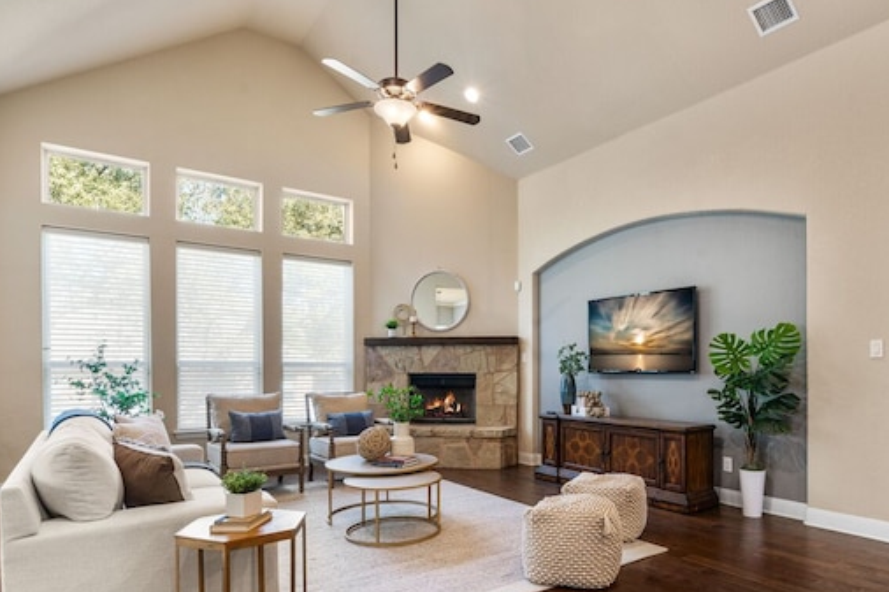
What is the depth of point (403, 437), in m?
4.47
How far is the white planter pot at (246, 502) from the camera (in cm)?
236.7
